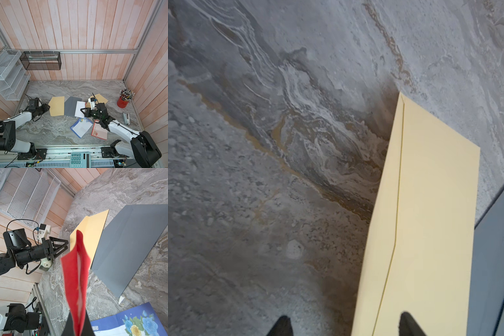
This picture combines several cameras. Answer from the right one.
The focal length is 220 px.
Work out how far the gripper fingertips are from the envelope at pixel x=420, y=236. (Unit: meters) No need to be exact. 0.10
